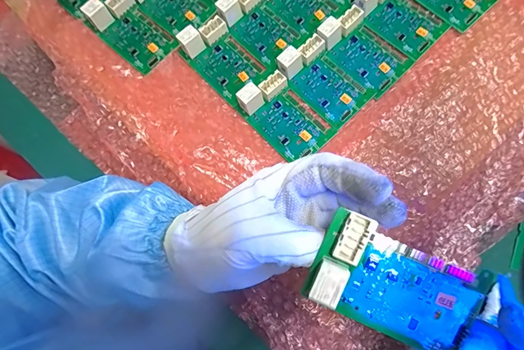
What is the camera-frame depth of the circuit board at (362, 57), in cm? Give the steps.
Edges: (341, 40), (393, 83)
Actual span across the view ≈ 7.3 cm
Apparent span = √((393 - 341)² + (83 - 40)²) = 67 px
Focal length ≈ 320 px
Distance = focal length × actual span / apparent span = 320 × 7.3 / 67 = 34.9 cm
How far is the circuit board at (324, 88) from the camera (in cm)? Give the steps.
Edges: (303, 68), (354, 114)
Actual span across the view ≈ 7.3 cm
Apparent span = √((354 - 303)² + (114 - 68)²) = 69 px
Distance = focal length × actual span / apparent span = 320 × 7.3 / 69 = 33.9 cm
